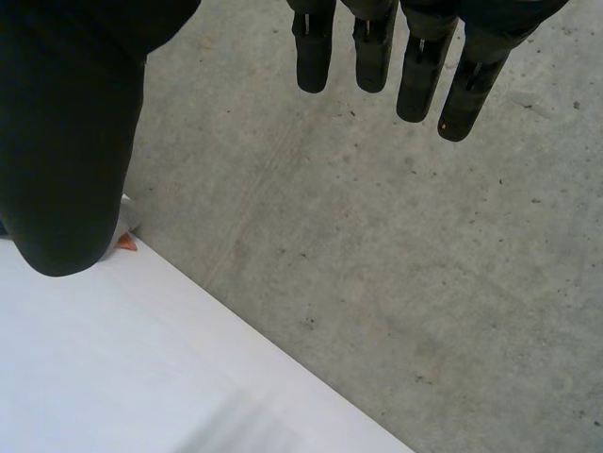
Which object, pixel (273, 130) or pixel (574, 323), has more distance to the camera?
pixel (273, 130)
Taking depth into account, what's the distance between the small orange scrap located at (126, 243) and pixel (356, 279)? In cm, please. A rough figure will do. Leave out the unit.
44
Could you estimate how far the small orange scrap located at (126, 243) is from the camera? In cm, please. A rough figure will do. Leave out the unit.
71
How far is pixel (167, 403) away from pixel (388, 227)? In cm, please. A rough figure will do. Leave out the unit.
42
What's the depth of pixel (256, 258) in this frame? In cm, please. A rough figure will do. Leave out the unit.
70
